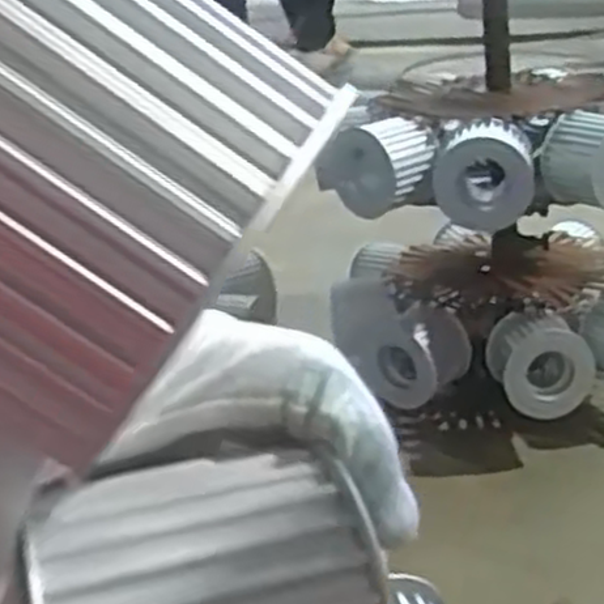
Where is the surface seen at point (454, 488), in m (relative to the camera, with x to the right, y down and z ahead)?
(0.126, 0.153, 0.829)

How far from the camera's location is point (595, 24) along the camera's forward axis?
2.134 meters

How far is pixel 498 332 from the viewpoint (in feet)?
2.720

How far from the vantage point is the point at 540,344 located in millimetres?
800

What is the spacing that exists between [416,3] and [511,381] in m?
2.157

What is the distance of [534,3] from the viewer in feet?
7.070

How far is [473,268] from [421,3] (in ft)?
6.652

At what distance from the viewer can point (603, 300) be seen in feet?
2.808

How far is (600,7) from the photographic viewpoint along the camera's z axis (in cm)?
208.4

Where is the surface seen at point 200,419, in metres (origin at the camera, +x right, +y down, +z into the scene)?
(-0.020, 0.023, 0.202)

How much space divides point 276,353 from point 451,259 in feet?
2.522

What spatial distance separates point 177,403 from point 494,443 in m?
0.715

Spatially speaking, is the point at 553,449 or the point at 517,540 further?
the point at 553,449

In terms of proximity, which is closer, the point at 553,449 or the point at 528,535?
the point at 528,535

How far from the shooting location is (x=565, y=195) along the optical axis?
0.789 meters

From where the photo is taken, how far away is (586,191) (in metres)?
0.776

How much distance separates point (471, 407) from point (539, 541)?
19.1 centimetres

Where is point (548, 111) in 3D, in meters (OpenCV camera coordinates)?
(0.209, -0.162, 0.835)

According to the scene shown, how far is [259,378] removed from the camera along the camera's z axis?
7.95 inches

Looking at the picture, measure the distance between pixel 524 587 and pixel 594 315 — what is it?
9.86 inches
